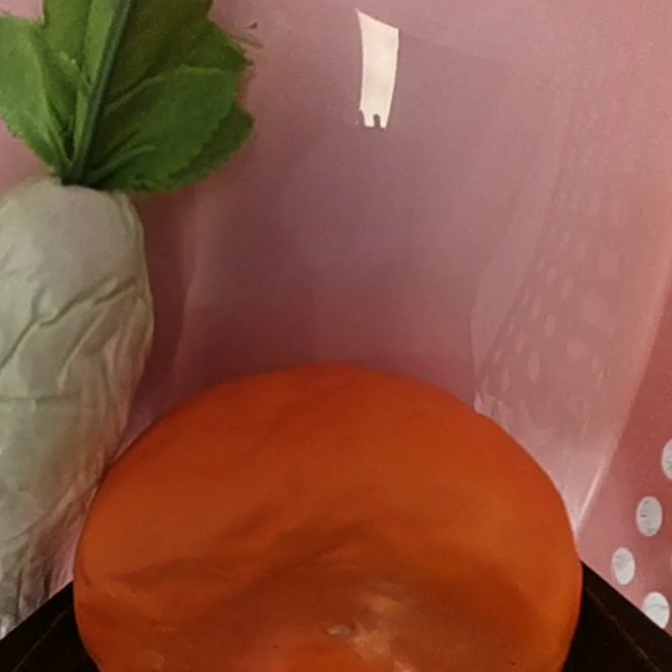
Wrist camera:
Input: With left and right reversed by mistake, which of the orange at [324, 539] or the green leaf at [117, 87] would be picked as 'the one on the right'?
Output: The green leaf.
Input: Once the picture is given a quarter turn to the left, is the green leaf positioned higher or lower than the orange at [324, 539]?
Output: Lower.
